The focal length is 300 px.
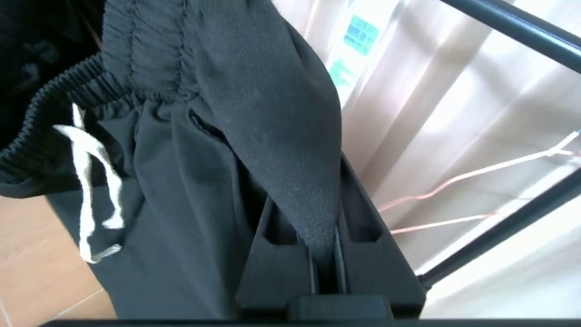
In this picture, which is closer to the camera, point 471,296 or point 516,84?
point 516,84

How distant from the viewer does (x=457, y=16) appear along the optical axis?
50.0cm

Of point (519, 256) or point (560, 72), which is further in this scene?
point (519, 256)

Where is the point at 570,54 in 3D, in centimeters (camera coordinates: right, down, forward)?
(33.3, -12.9, 33.6)

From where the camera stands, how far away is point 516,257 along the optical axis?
56.2cm

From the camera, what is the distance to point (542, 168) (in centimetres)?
48.0

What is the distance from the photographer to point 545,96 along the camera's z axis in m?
0.452

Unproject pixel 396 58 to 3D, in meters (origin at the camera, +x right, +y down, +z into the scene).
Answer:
(0.222, -0.215, 0.592)

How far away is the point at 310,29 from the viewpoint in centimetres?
70.3

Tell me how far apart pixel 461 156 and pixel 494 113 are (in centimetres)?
10.1

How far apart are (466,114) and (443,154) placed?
92mm

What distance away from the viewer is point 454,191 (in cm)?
59.8

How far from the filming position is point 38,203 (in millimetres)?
1091

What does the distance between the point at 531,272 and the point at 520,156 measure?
0.239 m

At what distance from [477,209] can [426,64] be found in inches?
12.00

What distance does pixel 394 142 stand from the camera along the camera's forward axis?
664 millimetres

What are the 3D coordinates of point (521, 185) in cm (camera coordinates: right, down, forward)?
(41.5, 4.0, 50.8)

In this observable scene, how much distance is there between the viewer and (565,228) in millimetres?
494

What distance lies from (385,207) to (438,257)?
0.530 feet

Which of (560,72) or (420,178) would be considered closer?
(560,72)

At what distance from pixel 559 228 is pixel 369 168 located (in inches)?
14.83
